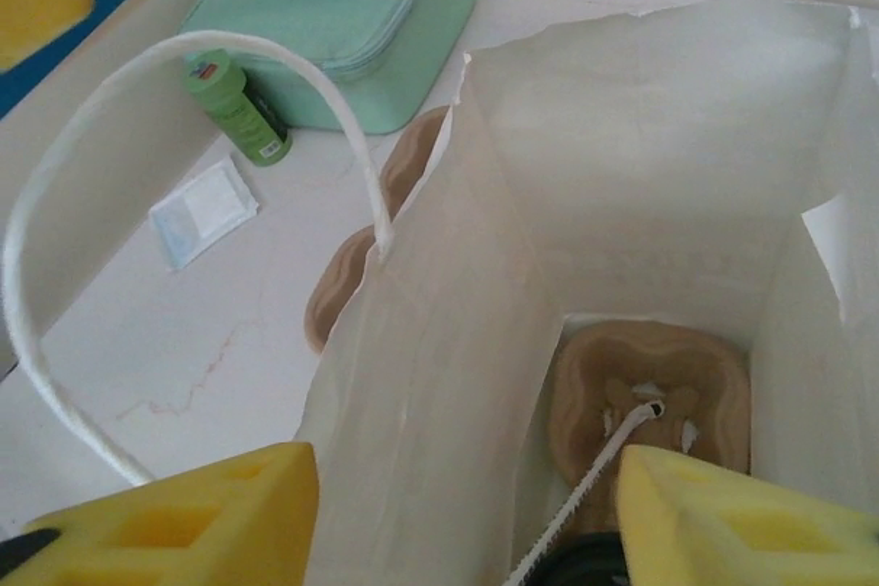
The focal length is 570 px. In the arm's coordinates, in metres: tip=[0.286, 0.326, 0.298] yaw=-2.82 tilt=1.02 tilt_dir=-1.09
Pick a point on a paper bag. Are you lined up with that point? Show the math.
Paper bag: at (653, 153)
Going straight down, the gripper lands at: (575, 553)
Gap right in the picture ≈ 0.049 m
Gap up in the picture ≈ 0.120 m
Picture right, in the arm's axes = (cos(yaw), sin(yaw)) = (cos(-2.82), sin(-2.82)) = (-0.949, -0.316)
Picture up, in the arm's axes = (-sin(yaw), cos(yaw)) = (0.316, -0.949)
Move = gap right × picture right + gap up × picture up = 0.049 × (-0.949, -0.316) + 0.120 × (0.316, -0.949) = (-0.009, -0.129) m
Target = tip + move = (0.286, 0.326) + (-0.009, -0.129) = (0.277, 0.197) m
Distance to move = √((-0.009)² + (-0.129)²) = 0.129 m
Lined up (within 0.02 m)? 0.129 ≥ 0.02, so no
